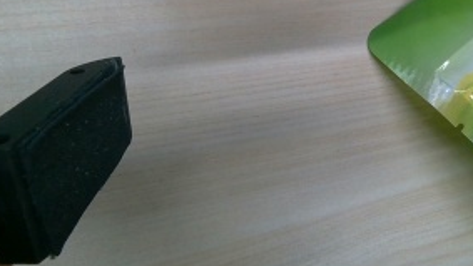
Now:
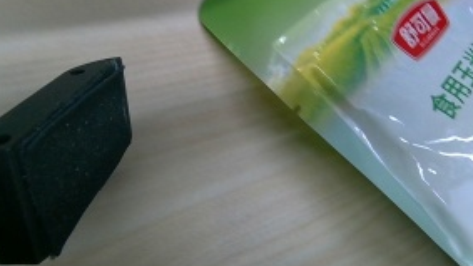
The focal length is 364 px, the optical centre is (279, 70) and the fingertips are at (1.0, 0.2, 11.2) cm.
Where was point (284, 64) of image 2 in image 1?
[447, 87]
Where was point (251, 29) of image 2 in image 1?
[414, 57]
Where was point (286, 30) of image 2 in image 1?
[445, 59]
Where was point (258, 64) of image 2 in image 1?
[422, 87]
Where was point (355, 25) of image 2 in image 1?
out of view
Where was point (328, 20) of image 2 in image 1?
out of view
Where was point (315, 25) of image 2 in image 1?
[470, 55]
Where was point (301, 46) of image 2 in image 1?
[460, 72]
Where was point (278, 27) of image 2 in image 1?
[438, 56]
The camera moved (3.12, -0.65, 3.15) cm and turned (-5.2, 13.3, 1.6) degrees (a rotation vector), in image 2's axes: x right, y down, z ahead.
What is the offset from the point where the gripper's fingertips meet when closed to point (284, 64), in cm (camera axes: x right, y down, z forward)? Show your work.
In image 1: (447, 87)
Lens distortion: small
Without the rotation = (447, 87) rotated by (5.2, -13.3, -1.6) degrees = (353, 51)
Shift in x = 353 - 284 = 69 px
Pixels from centre = 353 - 279 = 74 px
Depth = (focal length * move right - pixels from centre * move ahead) / shift = (364 * 3.12 - 74 * 3.15) / 69 = (1135.68 - 233.1) / 69 = 902.58 / 69 = 13.1 cm
Right of the camera = (x - centre x) * depth / focal length = (284 - 279) * 13.1 / 364 = 0.2 cm
Down from the camera = (y - centre y) * depth / focal length = (64 - 70) * 13.1 / 364 = -0.2 cm
From the fingertips = (right, down, depth) - fingertips = (0.2, -0.2, 13.1) - (1.0, 0.2, 11.2) = (-0.8, -0.4, 1.9) cm
Would the fingertips close on that exact spot? no
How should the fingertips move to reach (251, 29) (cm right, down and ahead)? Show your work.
In image 1: (414, 57)
Lens distortion: small
Without the rotation = (414, 57) rotated by (5.2, -13.3, -1.6) degrees = (324, 23)
Shift in x = 324 - 251 = 73 px
Pixels from centre = 324 - 279 = 45 px
Depth = (focal length * move right - pixels from centre * move ahead) / shift = (364 * 3.12 - 45 * 3.15) / 73 = (1135.68 - 141.75) / 73 = 993.93 / 73 = 13.6 cm
Right of the camera = (x - centre x) * depth / focal length = (251 - 279) * 13.6 / 364 = -1.0 cm
Down from the camera = (y - centre y) * depth / focal length = (29 - 70) * 13.6 / 364 = -1.5 cm
From the fingertips = (right, down, depth) - fingertips = (-1.0, -1.5, 13.6) - (1.0, 0.2, 11.2) = (-2.0, -1.7, 2.4) cm
Would the fingertips close on that exact spot? no
